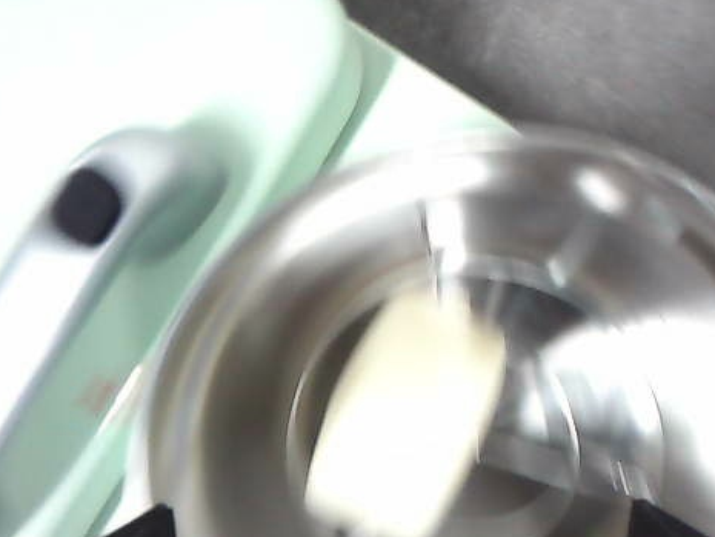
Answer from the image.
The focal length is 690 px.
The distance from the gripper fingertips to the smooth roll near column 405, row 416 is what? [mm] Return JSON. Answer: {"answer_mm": 52}
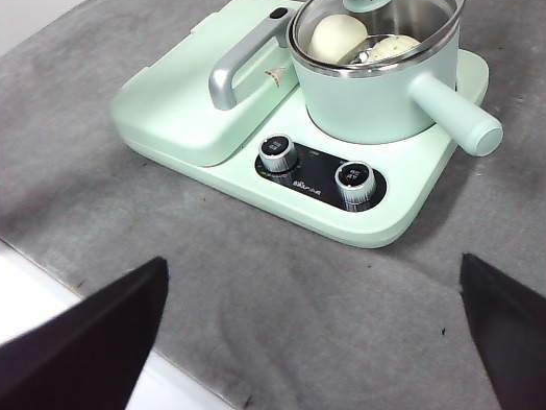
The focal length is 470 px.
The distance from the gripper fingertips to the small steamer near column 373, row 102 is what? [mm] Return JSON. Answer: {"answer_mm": 292}
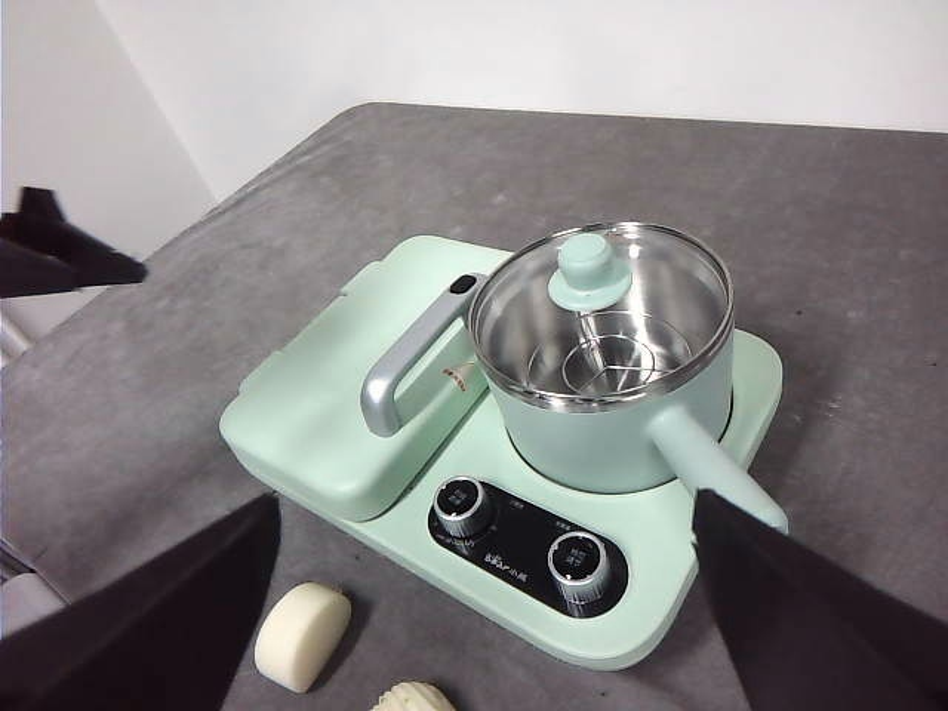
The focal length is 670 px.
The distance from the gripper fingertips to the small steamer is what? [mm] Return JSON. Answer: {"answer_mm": 255}
